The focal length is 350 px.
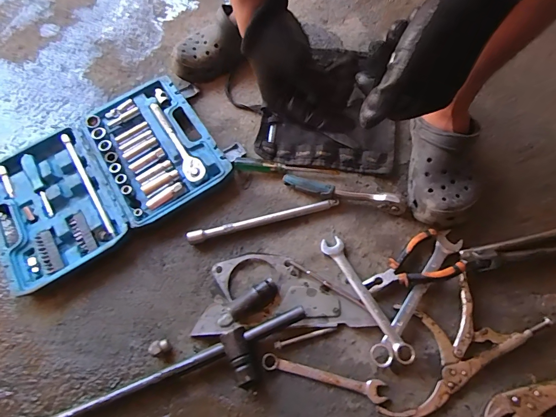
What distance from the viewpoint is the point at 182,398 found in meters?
0.475

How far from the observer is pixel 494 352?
46.7 centimetres

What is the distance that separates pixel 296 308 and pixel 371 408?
156mm

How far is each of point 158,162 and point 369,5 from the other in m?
0.581

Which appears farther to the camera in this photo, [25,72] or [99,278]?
[25,72]

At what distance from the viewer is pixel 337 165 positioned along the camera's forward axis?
60.3 cm

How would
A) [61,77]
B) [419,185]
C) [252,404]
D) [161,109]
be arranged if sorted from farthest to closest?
[61,77]
[161,109]
[419,185]
[252,404]

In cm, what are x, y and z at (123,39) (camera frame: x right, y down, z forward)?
(-34.8, -38.0, 78.8)

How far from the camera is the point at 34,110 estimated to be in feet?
2.324

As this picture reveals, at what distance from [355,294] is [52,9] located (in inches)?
37.05

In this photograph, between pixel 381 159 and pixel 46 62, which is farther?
pixel 46 62

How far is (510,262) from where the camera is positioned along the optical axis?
1.677 ft

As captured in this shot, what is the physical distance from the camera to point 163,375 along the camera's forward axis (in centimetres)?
48.7

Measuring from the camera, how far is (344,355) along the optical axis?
490mm

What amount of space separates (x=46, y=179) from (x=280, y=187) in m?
0.417

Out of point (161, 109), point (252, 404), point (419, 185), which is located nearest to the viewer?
point (252, 404)

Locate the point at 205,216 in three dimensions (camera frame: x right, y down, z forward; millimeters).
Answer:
(-122, 13, 589)

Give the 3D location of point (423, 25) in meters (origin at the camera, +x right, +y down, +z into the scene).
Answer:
(0.104, -0.131, 0.250)

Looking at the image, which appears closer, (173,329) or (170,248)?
(173,329)

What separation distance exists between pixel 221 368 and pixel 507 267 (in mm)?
437

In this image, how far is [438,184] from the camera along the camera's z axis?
0.535 m

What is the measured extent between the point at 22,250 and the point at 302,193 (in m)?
0.460

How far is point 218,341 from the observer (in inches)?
19.95
